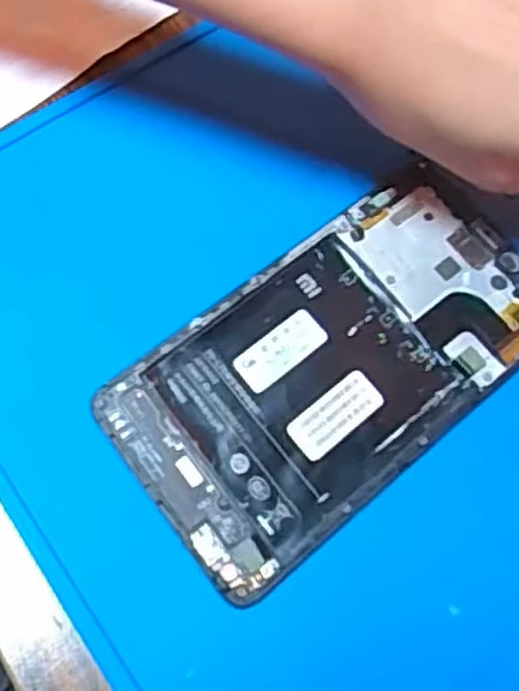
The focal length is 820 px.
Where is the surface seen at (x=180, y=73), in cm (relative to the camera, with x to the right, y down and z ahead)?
(-2.9, -10.4, 30.0)

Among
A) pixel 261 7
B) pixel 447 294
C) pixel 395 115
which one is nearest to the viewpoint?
pixel 261 7

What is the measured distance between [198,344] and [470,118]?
0.348 ft

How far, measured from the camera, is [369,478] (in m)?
0.260

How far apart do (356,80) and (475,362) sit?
99 millimetres

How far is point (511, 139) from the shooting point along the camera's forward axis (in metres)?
0.236

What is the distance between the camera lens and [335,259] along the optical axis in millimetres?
280

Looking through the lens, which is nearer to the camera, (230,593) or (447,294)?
(230,593)

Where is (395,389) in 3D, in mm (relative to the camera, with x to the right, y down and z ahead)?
(42, 11, 270)

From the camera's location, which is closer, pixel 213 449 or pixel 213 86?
pixel 213 449

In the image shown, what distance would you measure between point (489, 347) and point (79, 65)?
0.175 m

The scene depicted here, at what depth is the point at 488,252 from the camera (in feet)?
0.953

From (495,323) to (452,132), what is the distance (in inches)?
2.80

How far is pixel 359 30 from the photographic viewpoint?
0.222 m

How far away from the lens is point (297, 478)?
257mm

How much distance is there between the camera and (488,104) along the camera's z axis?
0.231 metres

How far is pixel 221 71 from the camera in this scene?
30.5 cm

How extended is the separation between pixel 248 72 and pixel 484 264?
0.369ft

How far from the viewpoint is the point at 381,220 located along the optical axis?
11.32 inches

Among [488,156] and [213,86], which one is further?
[213,86]

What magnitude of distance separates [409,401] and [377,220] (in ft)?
0.205

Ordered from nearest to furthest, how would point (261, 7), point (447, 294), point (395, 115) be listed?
point (261, 7) < point (395, 115) < point (447, 294)

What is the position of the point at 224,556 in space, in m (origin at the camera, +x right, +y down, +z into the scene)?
(-0.011, 0.057, 0.245)
